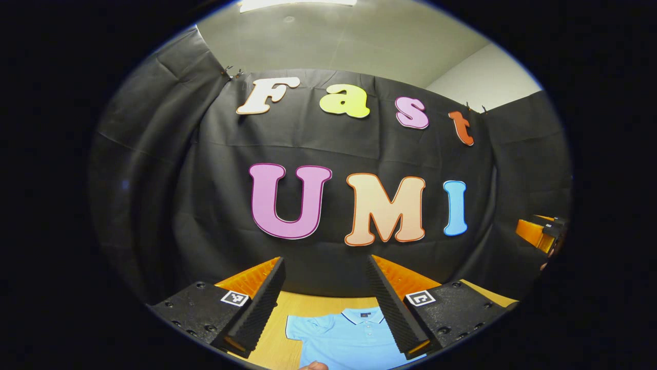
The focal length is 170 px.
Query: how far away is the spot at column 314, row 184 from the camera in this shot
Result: Approximately 55.6 centimeters
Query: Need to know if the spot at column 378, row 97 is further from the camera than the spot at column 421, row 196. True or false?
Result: True
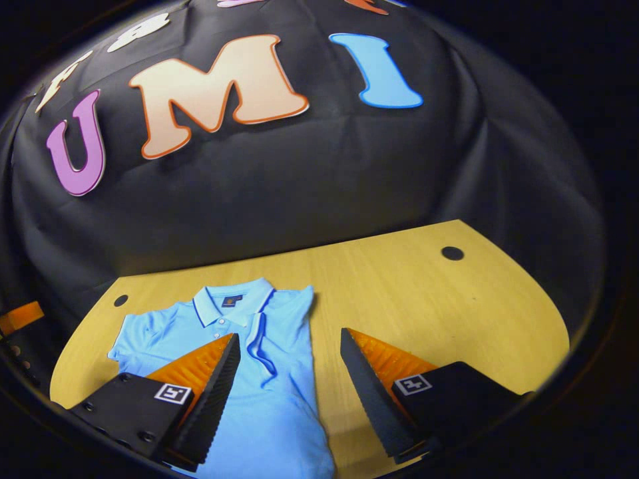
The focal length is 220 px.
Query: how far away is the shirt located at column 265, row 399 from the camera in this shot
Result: Approximately 18.8 centimeters
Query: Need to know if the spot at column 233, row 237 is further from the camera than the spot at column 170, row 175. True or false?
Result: True
